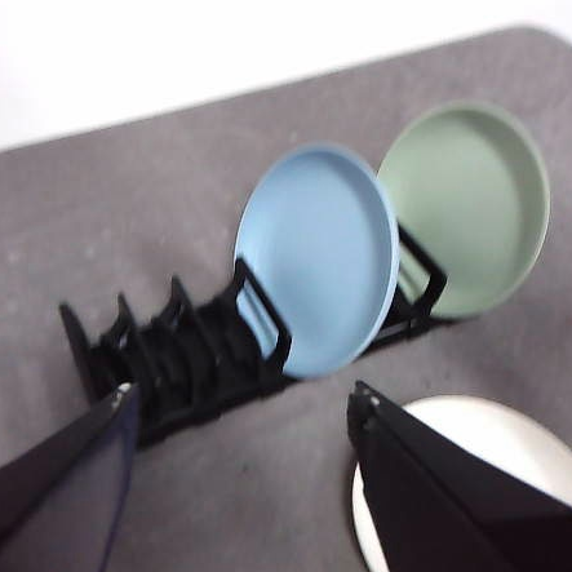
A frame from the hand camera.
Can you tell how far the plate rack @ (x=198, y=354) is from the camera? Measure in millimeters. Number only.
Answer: 552
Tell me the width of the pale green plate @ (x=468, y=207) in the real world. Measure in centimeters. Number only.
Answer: 15.0
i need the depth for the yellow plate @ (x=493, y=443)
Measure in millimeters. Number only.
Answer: 515
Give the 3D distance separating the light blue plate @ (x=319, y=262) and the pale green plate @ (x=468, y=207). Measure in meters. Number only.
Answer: 0.160
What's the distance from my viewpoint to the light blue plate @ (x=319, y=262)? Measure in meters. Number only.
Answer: 0.541
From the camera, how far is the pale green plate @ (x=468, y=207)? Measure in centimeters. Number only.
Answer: 57.1
